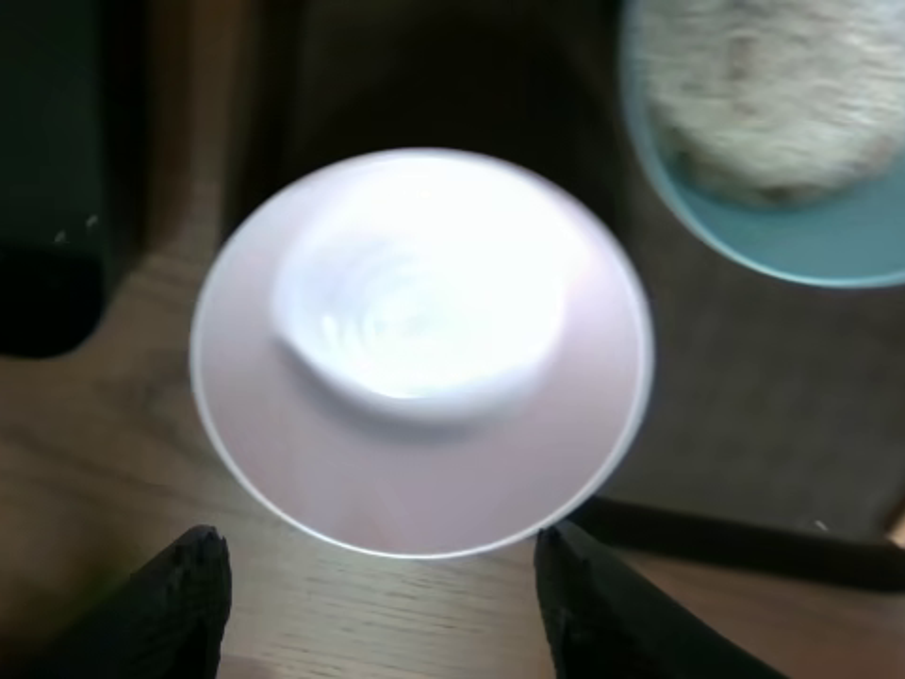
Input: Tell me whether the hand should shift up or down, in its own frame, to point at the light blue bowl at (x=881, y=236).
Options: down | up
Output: up
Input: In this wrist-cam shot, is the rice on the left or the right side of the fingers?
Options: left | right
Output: right
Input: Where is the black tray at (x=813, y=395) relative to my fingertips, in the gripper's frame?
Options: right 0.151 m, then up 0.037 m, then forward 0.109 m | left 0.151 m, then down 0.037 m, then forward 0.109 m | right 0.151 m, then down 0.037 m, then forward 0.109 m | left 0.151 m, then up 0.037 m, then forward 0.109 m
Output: right 0.151 m, then down 0.037 m, then forward 0.109 m
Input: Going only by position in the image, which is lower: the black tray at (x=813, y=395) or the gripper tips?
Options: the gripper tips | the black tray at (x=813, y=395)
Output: the gripper tips
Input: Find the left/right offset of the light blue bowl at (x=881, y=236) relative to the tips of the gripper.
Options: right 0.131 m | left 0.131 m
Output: right 0.131 m
